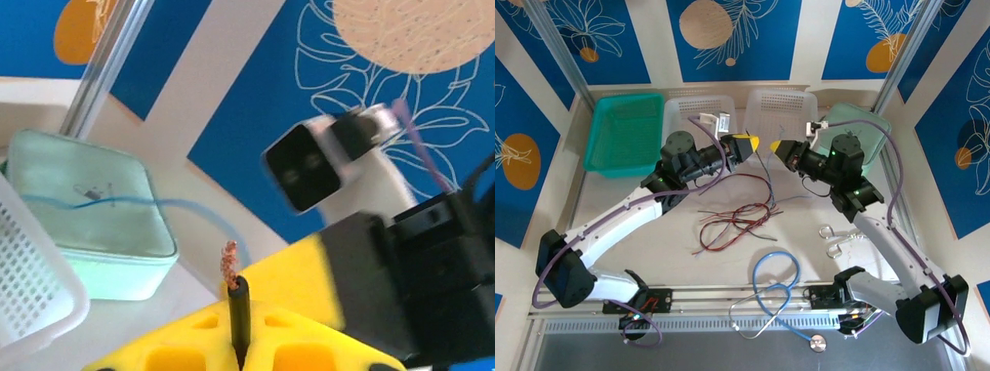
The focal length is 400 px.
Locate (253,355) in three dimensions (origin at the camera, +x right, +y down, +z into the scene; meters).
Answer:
(0.001, 0.029, 0.069)

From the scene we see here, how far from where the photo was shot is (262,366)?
0.214ft

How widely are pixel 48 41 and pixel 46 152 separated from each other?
0.626 feet

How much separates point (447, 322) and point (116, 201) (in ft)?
1.678

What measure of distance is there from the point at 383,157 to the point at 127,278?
41.8cm

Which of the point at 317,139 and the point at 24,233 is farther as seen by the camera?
the point at 24,233

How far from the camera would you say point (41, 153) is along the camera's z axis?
0.567 metres

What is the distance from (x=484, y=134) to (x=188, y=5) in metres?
0.511

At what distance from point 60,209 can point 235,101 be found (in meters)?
0.335

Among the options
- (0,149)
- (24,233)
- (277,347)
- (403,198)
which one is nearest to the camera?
(277,347)

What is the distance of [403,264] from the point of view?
174mm

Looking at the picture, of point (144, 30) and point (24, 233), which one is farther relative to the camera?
point (144, 30)

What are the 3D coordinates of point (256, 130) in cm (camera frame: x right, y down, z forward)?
(1.5, -9.4, 68.9)

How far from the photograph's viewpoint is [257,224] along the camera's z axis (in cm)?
72.1

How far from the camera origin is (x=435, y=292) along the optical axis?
161mm

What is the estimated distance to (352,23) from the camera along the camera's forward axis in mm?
603

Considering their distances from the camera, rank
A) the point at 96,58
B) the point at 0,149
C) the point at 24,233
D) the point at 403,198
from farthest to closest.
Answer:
the point at 96,58, the point at 0,149, the point at 24,233, the point at 403,198

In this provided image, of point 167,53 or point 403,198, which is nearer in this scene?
point 403,198

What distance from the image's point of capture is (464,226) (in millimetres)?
165

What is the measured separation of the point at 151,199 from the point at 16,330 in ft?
0.891

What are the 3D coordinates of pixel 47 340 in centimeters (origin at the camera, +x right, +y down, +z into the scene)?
(-17.5, 13.6, 35.0)

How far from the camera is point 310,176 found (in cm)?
21.6

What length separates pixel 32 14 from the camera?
0.571 meters
